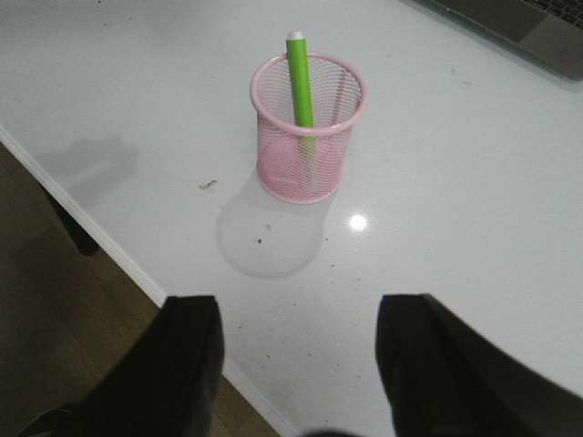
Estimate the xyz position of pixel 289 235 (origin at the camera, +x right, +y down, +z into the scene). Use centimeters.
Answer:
(0.0, 2.3, 38.2)

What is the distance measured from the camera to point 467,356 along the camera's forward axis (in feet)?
0.277

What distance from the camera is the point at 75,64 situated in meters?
0.482

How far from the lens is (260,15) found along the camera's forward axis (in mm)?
546

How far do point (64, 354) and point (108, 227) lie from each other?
813 mm

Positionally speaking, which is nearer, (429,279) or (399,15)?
(429,279)

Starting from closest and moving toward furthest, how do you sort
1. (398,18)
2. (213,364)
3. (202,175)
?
1. (213,364)
2. (202,175)
3. (398,18)

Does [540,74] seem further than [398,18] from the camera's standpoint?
No

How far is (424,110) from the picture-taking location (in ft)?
1.541

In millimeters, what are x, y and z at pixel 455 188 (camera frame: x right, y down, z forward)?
(155, -18, 417)

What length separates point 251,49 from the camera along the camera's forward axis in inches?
20.11

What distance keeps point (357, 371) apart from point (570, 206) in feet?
0.834

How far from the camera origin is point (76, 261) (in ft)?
3.791

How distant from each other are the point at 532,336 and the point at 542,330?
0.035ft

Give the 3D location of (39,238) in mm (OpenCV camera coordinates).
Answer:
(-654, 79, 1187)

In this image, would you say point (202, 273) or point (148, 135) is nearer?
point (202, 273)

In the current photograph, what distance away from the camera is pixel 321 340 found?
33.5cm

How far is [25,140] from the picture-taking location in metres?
0.424

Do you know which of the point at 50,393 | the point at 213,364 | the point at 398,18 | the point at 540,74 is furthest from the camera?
the point at 50,393

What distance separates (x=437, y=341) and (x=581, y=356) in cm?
31.7

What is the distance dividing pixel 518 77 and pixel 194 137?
0.361 m

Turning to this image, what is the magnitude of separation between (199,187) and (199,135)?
0.062m

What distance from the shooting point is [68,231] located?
3.566ft
